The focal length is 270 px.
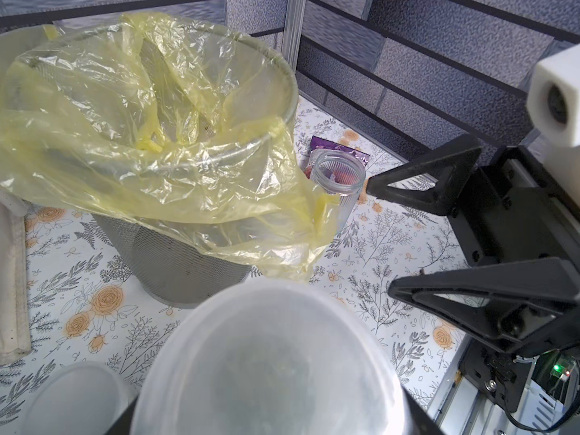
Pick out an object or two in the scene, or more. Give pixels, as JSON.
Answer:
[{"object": "bucket", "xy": [180, 267]}]

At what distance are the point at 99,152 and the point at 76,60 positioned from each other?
0.157 m

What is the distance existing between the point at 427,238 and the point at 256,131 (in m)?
0.451

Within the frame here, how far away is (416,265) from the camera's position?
19.46 inches

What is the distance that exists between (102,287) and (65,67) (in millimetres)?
272

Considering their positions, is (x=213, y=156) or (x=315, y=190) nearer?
(x=213, y=156)

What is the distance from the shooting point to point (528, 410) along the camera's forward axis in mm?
374

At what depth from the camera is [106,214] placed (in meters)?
0.170

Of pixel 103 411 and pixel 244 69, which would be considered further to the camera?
pixel 244 69

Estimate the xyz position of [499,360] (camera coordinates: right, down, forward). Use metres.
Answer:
(0.284, 0.183, 0.399)

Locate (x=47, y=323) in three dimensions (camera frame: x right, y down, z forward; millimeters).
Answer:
(-317, 129, 332)

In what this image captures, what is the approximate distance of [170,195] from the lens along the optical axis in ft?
0.537

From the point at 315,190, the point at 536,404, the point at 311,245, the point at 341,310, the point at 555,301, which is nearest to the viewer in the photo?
the point at 341,310

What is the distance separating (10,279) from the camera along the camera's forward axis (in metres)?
0.342

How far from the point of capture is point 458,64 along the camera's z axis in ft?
1.908

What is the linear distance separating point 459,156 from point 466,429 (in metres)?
0.340

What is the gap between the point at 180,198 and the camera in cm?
16.7

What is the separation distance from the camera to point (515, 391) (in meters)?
0.383
